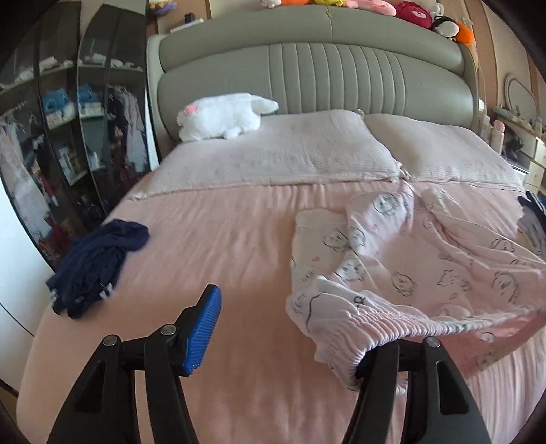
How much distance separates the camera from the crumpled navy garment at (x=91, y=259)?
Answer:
29.0 cm
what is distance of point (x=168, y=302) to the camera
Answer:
25.6 cm
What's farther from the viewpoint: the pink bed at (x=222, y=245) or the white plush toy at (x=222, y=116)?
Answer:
the white plush toy
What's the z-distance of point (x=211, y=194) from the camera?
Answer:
46.5 cm
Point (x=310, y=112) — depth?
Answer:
68.0 cm
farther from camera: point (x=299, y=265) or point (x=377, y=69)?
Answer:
point (x=377, y=69)
